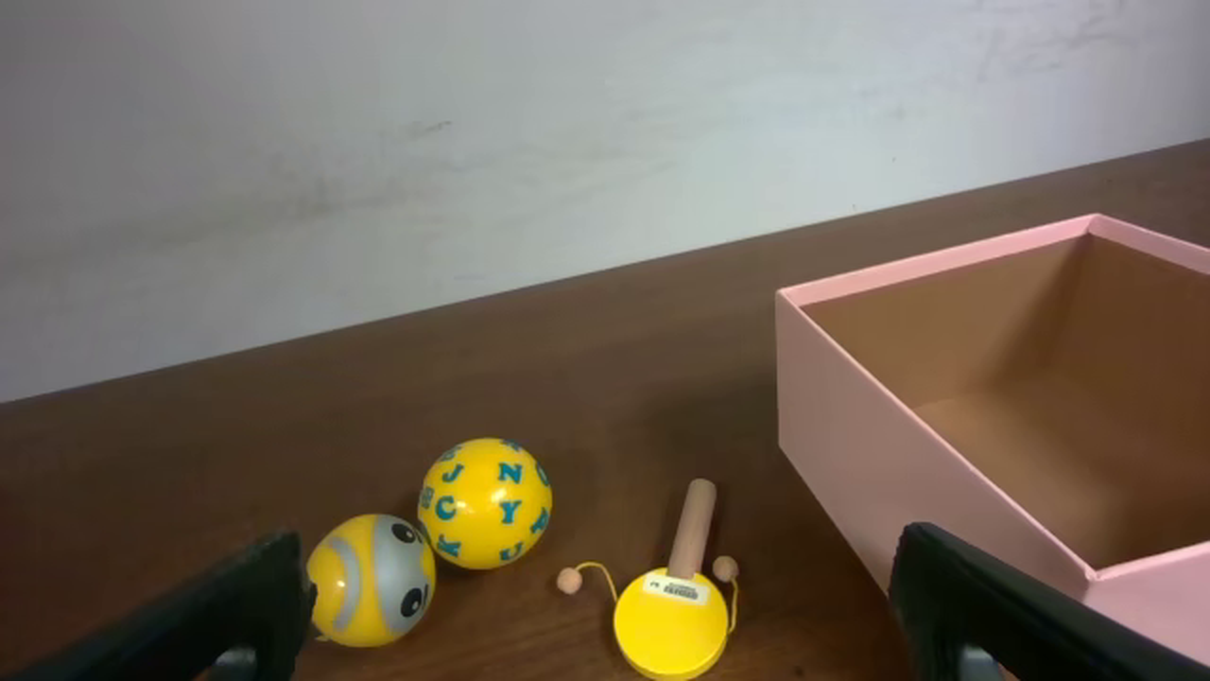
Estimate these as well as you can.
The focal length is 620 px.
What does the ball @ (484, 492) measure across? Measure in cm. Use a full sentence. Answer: Measured across, the ball @ (484, 492) comes to 6.3 cm.
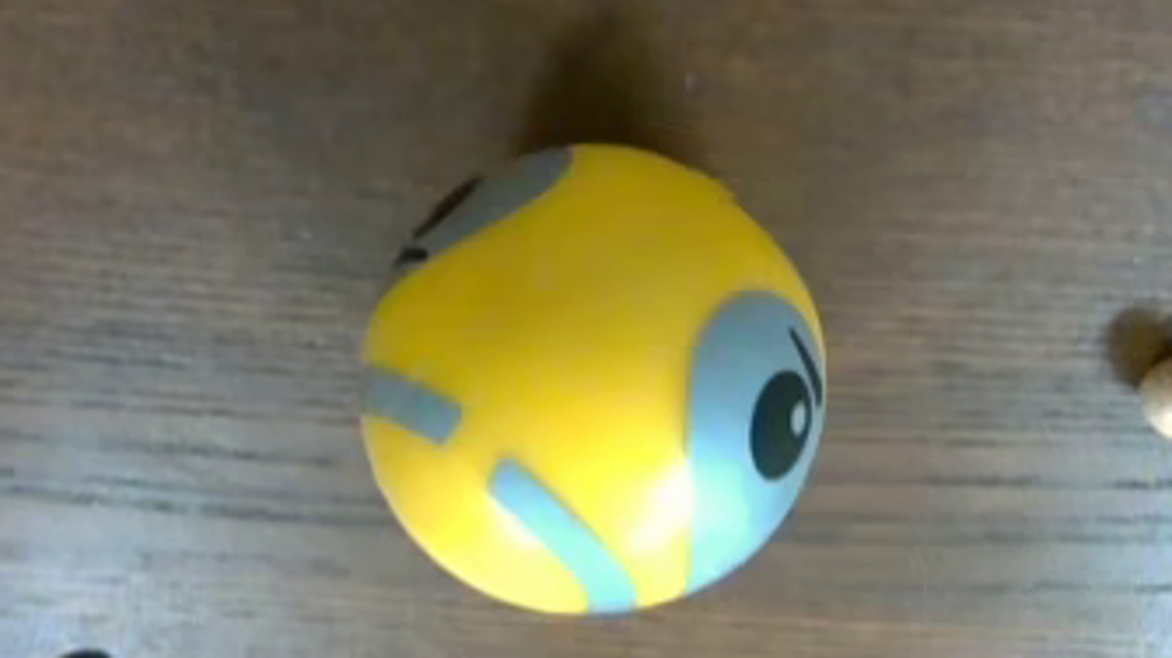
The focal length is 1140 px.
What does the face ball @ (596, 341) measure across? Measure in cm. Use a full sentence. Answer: Measured across, the face ball @ (596, 341) comes to 5.2 cm.
